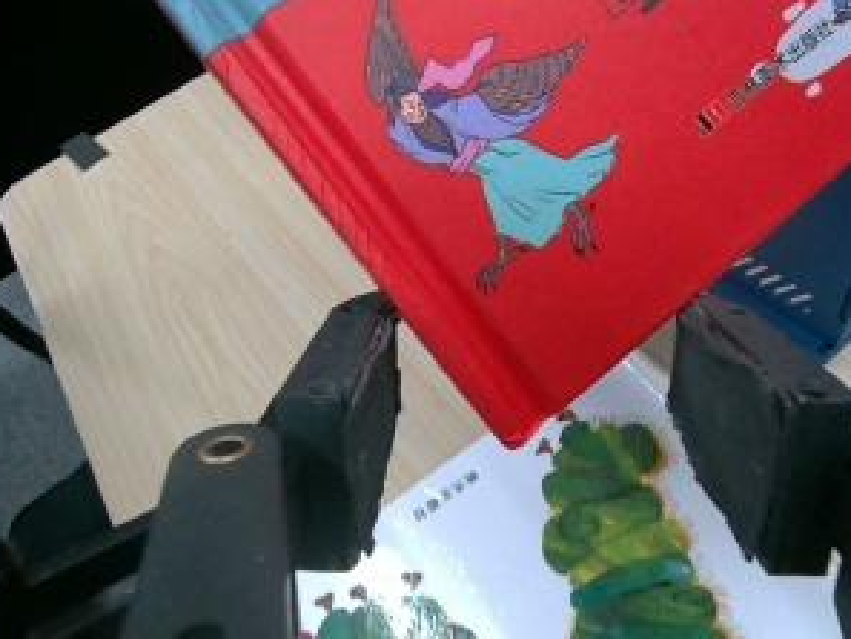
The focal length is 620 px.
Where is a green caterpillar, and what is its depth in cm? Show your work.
Pixel: (614, 545)
Edge pixels: (550, 564), (677, 519)
Size in pixels = sqrt((677 - 550)^2 + (564 - 519)^2) = 135 px
Real size ≈ 4.2 cm
Distance from the camera = focal length * real size / size in pixels = 620 * 4.2 / 135 = 19.3 cm
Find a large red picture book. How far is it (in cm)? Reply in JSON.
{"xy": [554, 118], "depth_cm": 8.7}
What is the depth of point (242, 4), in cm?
8.1
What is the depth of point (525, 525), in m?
0.20
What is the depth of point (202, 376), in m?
0.29
